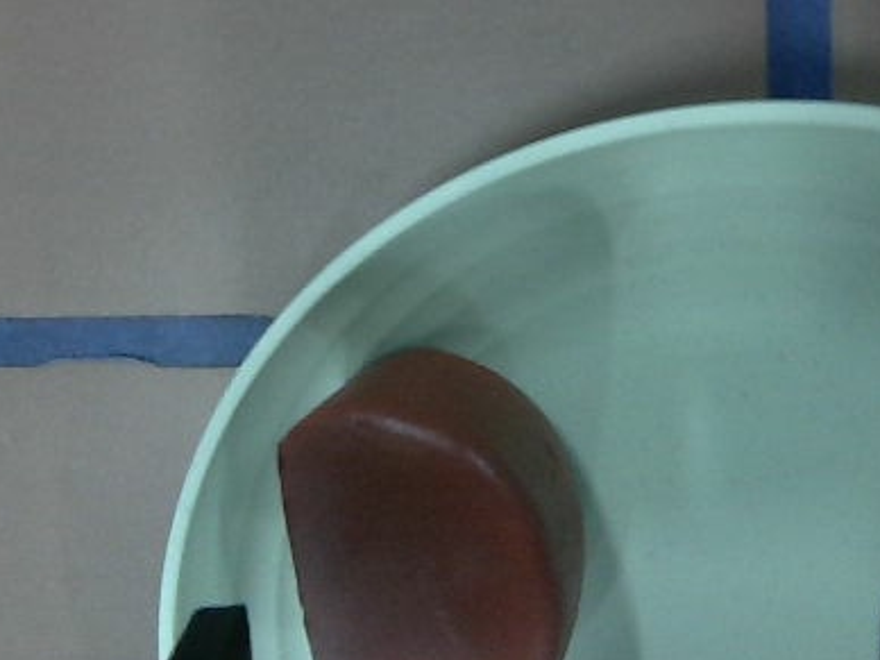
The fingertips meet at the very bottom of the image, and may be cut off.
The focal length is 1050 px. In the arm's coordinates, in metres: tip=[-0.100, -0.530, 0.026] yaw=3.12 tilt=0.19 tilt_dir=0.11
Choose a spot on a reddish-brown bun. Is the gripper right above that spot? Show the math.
Reddish-brown bun: pixel (427, 581)
Going straight down, the gripper lands at: (559, 633)
Gap right in the image ≈ -0.018 m
Gap up in the image ≈ 0.011 m
Image right, in the arm's axes = (cos(yaw), sin(yaw)) = (cos(3.12), sin(3.12)) = (-1.000, 0.022)
Image up, in the arm's axes = (-sin(yaw), cos(yaw)) = (-0.022, -1.000)
Move = gap right × image right + gap up × image up = -0.018 × (-1.000, 0.022) + 0.011 × (-0.022, -1.000) = (0.018, -0.011) m
New position = tip + move = (-0.100, -0.530) + (0.018, -0.011) = (-0.082, -0.541) m
Distance to move = √(0.018² + (-0.011)²) = 0.021 m
Lined up (within 0.02 m)? 0.021 ≥ 0.02, so no
